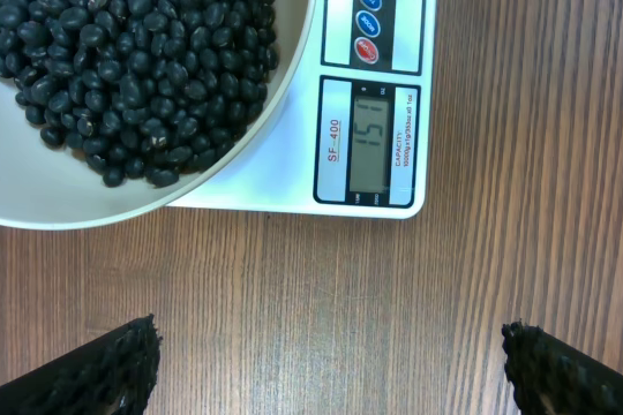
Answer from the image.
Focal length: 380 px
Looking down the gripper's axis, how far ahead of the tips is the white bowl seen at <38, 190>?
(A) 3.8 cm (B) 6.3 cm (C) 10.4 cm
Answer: (B)
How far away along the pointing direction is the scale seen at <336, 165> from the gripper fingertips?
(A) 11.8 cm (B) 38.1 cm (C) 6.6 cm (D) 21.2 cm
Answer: (A)
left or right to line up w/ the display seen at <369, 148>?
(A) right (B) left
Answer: (A)
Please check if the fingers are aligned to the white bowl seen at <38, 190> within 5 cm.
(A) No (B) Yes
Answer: (A)
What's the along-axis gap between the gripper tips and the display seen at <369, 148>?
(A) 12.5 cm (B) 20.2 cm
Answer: (A)
